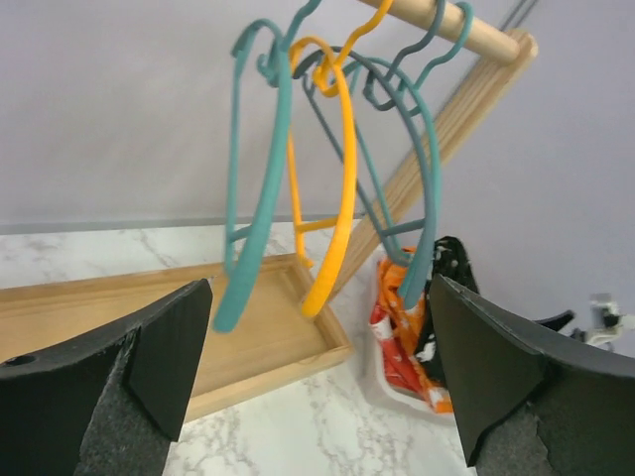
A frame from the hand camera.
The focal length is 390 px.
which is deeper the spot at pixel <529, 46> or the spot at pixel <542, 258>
spot at pixel <542, 258>

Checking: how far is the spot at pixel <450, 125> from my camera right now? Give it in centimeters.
49.4

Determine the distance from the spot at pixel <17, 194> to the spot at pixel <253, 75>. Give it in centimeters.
42.4

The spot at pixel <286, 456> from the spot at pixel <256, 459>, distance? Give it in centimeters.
4.7

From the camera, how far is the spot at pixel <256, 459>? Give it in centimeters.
55.9

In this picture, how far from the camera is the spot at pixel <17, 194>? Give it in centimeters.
61.1

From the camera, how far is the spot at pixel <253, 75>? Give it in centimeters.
65.5

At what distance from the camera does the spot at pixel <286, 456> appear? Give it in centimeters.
58.1

